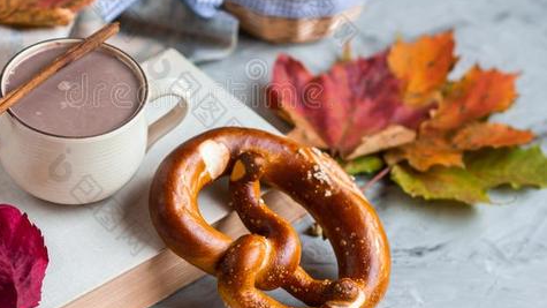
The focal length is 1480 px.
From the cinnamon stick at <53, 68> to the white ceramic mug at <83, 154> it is 5.3 cm.
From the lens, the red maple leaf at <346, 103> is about 95.1 cm away.
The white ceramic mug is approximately 9.2 cm in width.
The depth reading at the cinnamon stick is 82.3 cm.
